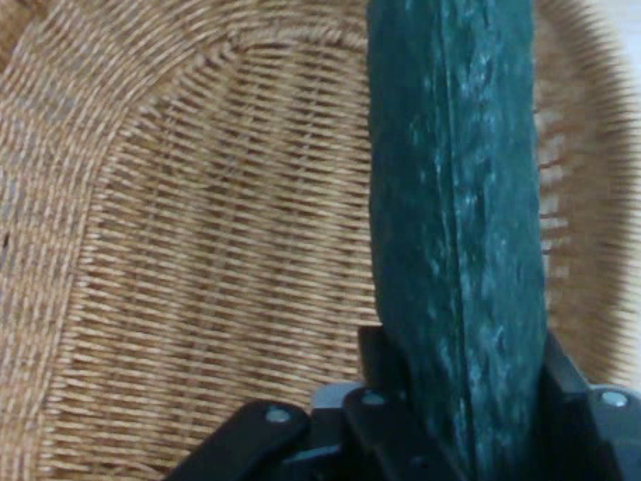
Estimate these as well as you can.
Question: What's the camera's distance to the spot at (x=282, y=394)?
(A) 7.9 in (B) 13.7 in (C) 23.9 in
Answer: B

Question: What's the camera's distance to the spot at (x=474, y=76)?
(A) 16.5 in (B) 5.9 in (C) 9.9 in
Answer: B

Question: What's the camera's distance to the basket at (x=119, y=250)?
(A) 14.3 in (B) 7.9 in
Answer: A

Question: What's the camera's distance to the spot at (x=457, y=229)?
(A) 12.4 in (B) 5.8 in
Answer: B

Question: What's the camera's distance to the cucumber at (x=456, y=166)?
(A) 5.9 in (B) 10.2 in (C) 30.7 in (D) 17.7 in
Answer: A

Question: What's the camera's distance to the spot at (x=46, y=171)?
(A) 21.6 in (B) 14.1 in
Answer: B

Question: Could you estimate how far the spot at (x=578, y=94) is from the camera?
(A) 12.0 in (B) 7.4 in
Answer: A

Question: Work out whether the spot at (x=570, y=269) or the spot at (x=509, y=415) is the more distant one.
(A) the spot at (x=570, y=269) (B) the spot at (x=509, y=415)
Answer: A

